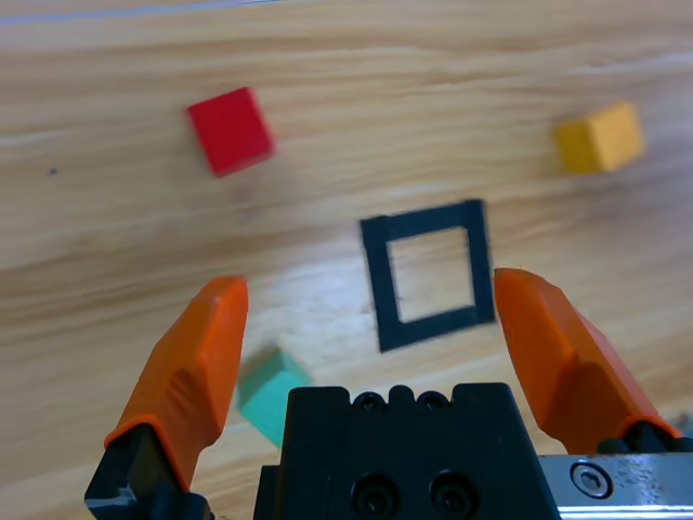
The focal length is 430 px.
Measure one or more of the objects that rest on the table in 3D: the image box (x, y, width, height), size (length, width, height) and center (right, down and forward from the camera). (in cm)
1. yellow cube: [554, 102, 91, 71], [4.3, 4.2, 4.0], [19.0, -9.1, 32.5] cm

